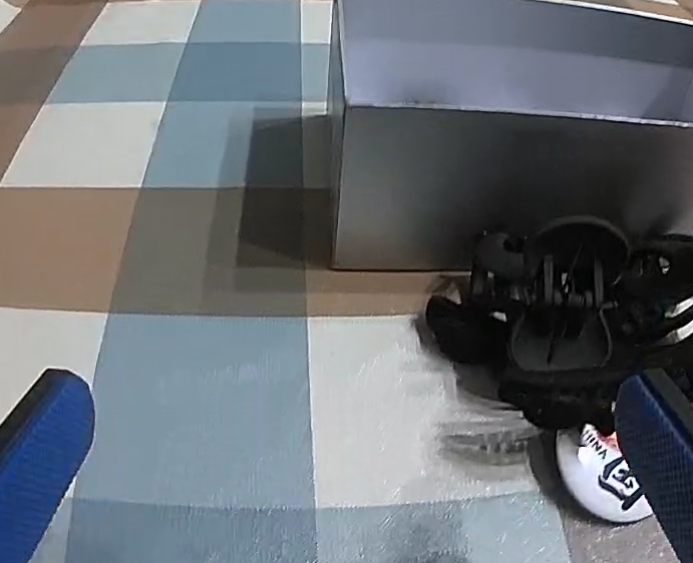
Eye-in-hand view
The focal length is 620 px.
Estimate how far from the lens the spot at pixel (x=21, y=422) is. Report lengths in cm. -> 8.8cm
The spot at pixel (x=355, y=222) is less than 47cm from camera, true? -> yes
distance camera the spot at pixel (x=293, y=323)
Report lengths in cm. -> 19.0cm
